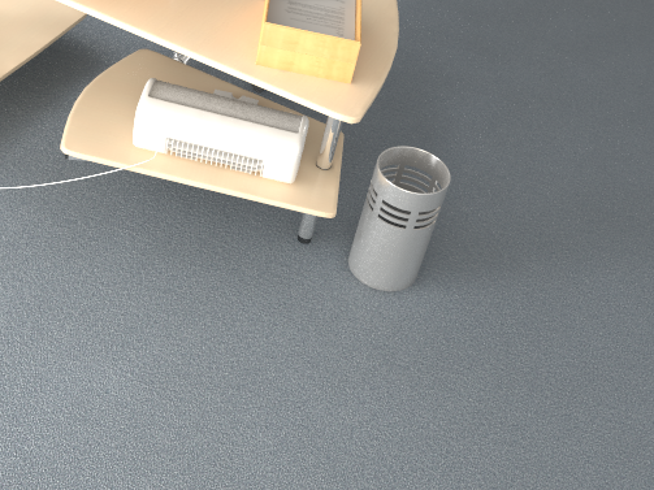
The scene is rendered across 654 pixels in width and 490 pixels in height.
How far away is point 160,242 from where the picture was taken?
10.7 feet

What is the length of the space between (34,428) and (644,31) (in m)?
3.23

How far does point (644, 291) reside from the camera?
3.54m

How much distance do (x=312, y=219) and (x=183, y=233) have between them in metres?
0.36

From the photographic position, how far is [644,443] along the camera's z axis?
3062mm

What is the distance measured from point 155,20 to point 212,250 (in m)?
0.77

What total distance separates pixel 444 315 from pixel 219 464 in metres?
0.85

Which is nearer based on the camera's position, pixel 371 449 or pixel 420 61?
pixel 371 449

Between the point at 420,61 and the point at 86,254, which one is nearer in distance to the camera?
the point at 86,254

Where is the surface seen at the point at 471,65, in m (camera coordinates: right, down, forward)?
(0.55, -0.68, 4.33)

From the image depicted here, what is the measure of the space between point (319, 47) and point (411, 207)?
613mm

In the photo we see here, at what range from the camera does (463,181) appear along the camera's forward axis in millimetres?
3779

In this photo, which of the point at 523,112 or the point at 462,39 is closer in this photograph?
the point at 523,112

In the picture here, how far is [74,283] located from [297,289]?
1.93 feet

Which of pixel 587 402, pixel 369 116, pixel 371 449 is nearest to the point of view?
pixel 371 449

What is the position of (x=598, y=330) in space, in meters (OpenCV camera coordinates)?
(0.80, 0.26, 3.36)

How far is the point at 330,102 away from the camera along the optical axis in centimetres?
265

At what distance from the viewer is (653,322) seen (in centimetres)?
344

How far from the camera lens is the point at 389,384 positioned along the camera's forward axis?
3046 mm

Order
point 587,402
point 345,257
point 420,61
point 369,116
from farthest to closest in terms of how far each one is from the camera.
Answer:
point 420,61 > point 369,116 > point 345,257 > point 587,402

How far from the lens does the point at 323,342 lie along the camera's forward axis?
3.11 m

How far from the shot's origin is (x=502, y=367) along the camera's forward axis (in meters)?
3.17

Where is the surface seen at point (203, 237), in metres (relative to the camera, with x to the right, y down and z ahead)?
(-0.35, -0.02, 3.32)
